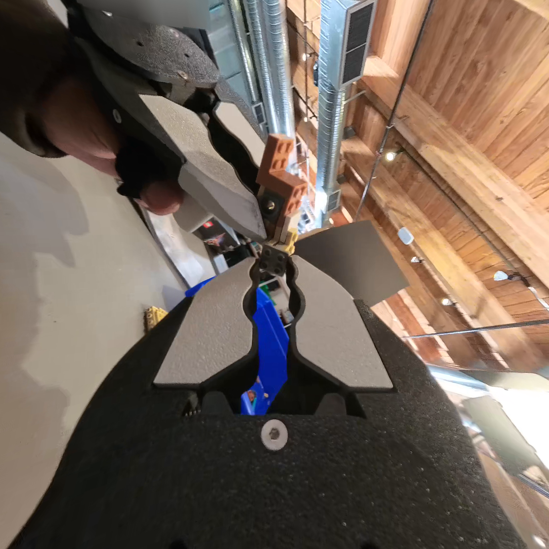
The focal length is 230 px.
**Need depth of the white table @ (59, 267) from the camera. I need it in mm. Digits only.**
174

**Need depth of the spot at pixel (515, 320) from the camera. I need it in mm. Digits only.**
2957

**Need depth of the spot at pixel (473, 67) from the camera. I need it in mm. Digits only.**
2106

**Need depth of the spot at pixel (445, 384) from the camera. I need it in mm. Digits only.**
4013

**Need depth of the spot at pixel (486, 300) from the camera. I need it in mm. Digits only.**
3076

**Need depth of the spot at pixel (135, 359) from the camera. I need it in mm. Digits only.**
69

